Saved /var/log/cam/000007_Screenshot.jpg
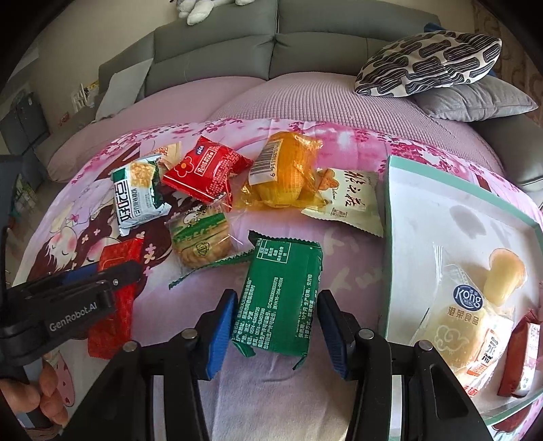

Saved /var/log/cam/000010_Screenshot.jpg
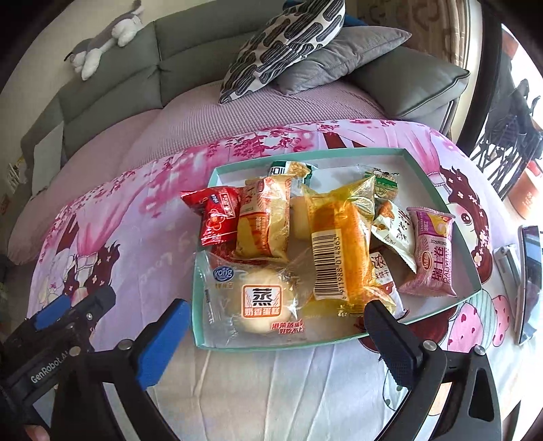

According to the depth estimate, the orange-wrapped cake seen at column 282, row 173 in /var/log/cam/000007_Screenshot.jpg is 15 cm from the camera.
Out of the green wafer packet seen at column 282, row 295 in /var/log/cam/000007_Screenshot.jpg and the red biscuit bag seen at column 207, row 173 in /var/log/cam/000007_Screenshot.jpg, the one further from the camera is the red biscuit bag.
